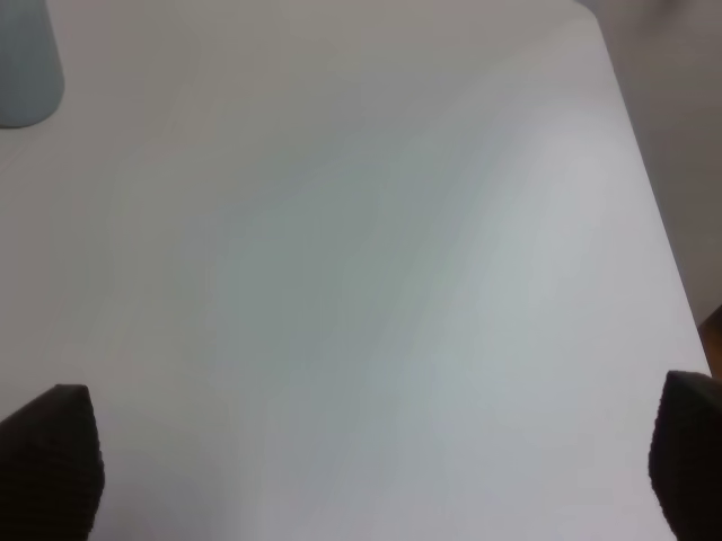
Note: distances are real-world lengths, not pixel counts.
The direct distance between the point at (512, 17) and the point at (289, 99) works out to 0.22 m.
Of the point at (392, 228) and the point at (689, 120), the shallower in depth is the point at (392, 228).
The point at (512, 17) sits 0.56 m from the camera.
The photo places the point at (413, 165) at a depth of 0.45 m.
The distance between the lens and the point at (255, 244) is 0.39 m.
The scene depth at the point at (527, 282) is 0.42 m.
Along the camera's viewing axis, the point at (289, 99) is 0.46 m out.
